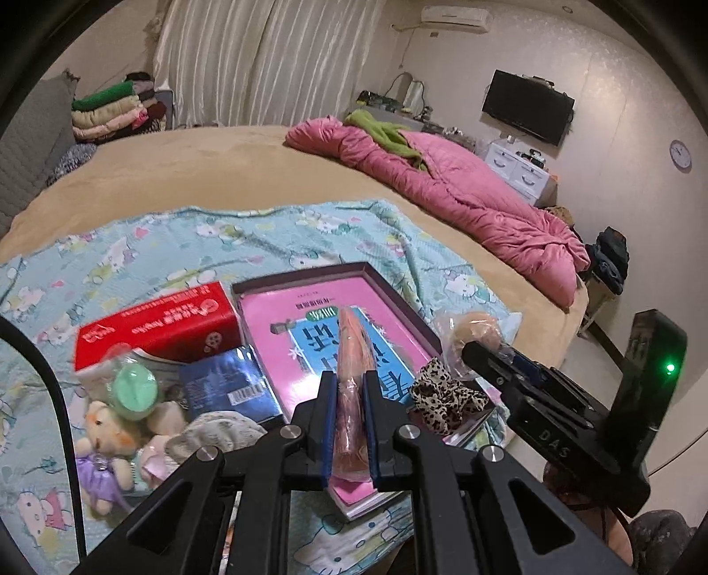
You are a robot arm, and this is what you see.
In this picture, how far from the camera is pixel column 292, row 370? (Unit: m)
Around 0.29m.

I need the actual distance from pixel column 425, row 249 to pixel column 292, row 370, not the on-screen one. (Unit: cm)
Around 41cm.

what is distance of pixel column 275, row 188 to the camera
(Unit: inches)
Around 26in.

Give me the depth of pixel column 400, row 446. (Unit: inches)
Around 3in.

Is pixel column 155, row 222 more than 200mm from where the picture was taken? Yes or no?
Yes.

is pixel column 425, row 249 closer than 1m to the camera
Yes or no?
Yes.

